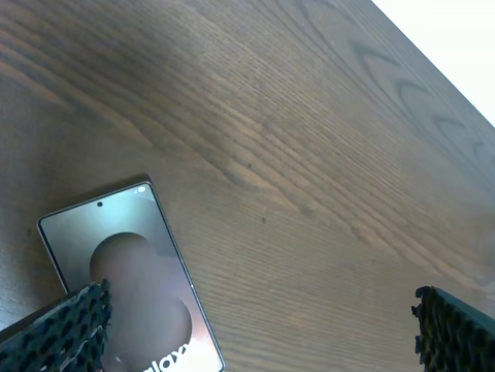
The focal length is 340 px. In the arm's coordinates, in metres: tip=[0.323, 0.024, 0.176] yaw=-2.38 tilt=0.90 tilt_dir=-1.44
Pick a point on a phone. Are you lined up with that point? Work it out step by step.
Phone: at (107, 236)
Going straight down, the gripper lands at: (120, 279)
Error right in the picture ≈ -0.011 m
Error up in the picture ≈ 0.029 m
Picture right, in the arm's axes = (cos(yaw), sin(yaw)) = (cos(-2.38), sin(-2.38)) = (-0.724, -0.690)
Picture up, in the arm's axes = (-sin(yaw), cos(yaw)) = (0.690, -0.724)
Move = error right * picture right + error up * picture up = -0.011 * (-0.724, -0.690) + 0.029 * (0.690, -0.724) = (0.028, -0.013) m
Goal = tip + move = (0.323, 0.024) + (0.028, -0.013) = (0.351, 0.011) m
Length of the move = sqrt(0.028^2 + (-0.013)^2) = 0.031 m
Lined up (within 0.02 m)? 0.031 >= 0.02, so no
